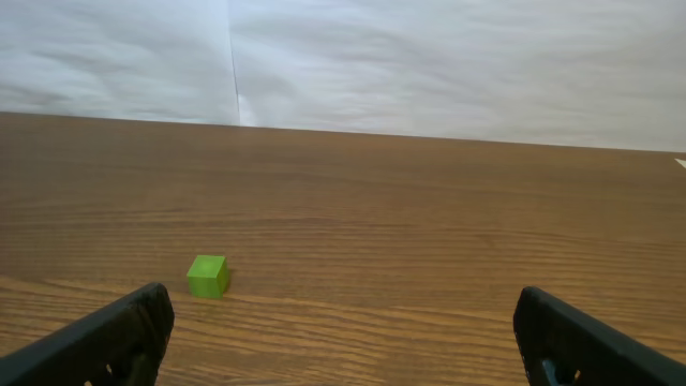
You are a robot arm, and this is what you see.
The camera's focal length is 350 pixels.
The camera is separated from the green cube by 30.5 cm.
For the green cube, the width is 3.5 cm.
